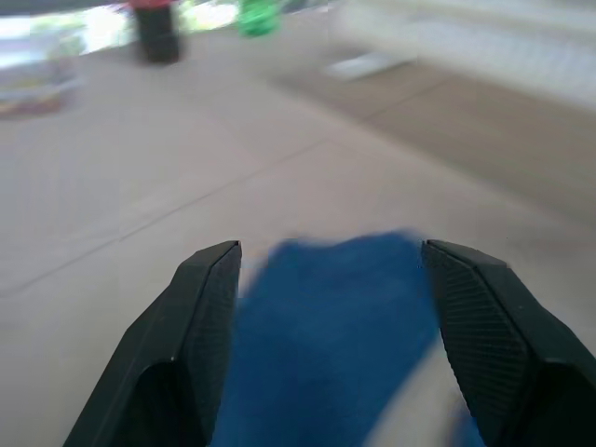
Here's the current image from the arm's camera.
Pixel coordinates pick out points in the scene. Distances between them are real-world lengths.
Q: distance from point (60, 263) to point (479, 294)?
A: Point (60, 263) and point (479, 294) sit about 20.7 cm from each other.
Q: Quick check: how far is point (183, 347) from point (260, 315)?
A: The real-world distance between point (183, 347) and point (260, 315) is approximately 10.7 cm.
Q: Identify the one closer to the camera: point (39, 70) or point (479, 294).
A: Depth-wise, of point (39, 70) and point (479, 294), the nearer is point (479, 294).
